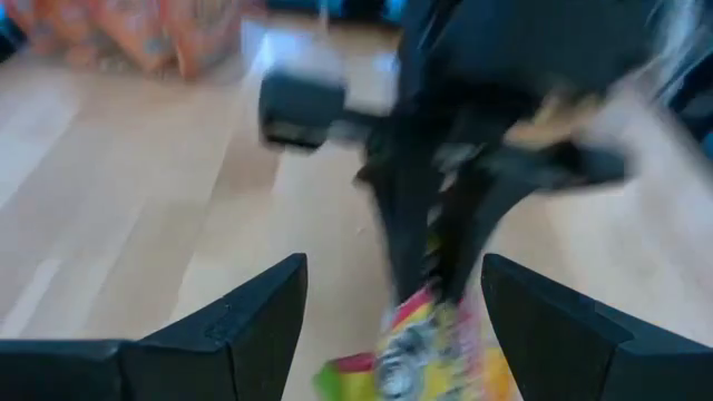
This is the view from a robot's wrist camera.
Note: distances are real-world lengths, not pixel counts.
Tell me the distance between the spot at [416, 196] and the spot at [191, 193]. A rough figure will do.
roughly 20 centimeters
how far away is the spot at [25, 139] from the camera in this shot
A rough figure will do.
roughly 30 centimeters
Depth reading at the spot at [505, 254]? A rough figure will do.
roughly 29 centimeters
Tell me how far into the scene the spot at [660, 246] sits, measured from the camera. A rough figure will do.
roughly 31 centimeters
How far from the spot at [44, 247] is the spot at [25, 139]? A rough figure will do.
roughly 12 centimeters
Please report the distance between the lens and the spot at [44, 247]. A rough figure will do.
roughly 25 centimeters
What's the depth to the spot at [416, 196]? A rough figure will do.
roughly 16 centimeters
